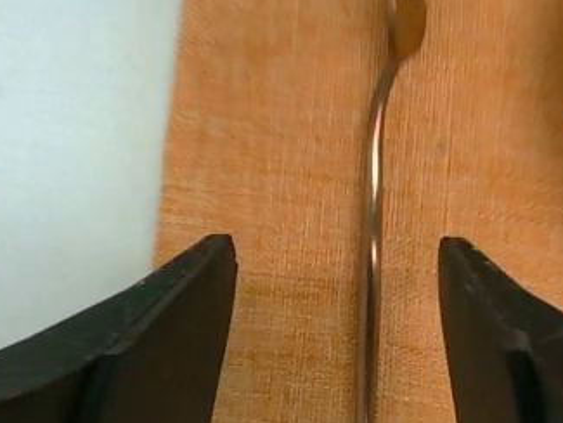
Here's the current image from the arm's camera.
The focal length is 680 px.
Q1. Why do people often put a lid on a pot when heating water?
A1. A lid traps heat, so the water boils sooner.

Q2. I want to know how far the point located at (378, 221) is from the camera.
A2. Approximately 22.2 centimeters.

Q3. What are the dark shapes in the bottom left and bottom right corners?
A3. They are the two fingers of a gripper.

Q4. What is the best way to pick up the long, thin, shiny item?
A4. Pinch its narrow shaft from both sides

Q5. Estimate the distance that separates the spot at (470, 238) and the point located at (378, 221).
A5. My estimate is 3.0 centimeters.

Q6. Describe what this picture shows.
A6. A slender metal utensil lies on an orange-brown woven surface between two dark gripper fingers, with a pale area on the left.

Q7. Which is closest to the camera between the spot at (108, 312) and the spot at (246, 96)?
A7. The closer one is the spot at (108, 312).

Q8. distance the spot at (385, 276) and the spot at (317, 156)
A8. Looks like 4.5 centimeters.

